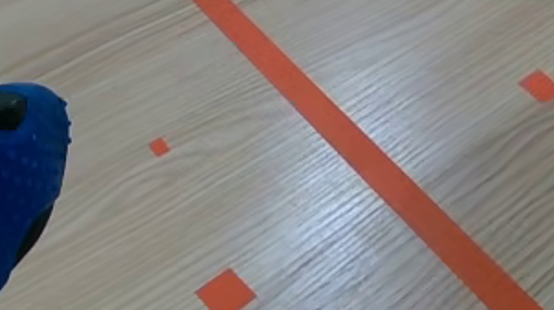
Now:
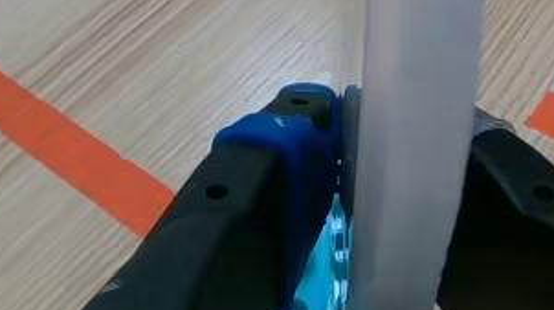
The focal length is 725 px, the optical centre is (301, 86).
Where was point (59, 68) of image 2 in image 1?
out of view
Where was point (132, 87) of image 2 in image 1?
[282, 0]
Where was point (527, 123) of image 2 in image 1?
[519, 83]
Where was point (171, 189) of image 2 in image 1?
[293, 61]
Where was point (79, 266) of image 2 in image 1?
[232, 87]
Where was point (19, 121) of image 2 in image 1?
[209, 2]
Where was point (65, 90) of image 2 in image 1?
out of view
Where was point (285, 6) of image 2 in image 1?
out of view
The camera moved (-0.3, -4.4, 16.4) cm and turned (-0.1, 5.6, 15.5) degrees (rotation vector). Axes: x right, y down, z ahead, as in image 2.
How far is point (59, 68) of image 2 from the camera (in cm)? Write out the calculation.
In image 1: out of view, so can't triangulate
Depth ≈ 29.8 cm
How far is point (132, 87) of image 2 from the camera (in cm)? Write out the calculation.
In image 1: (282, 0)
Lens distortion: small
Corrected for the turn = (282, 0) rotated by (0.1, -5.6, -15.5) degrees = (189, 16)
Shift in y = 16 − 87 = -71 px
Pixels from centre = 16 − 86 = -70 px
Depth = (focal length × move down − pixels from centre × move ahead) ÷ shift = (725 × (-4.4) − (-70) × 16.4) ÷ (-71) = (-3190 − (-1148)) ÷ (-71) = -2042 ÷ (-71) = 28.8 cm
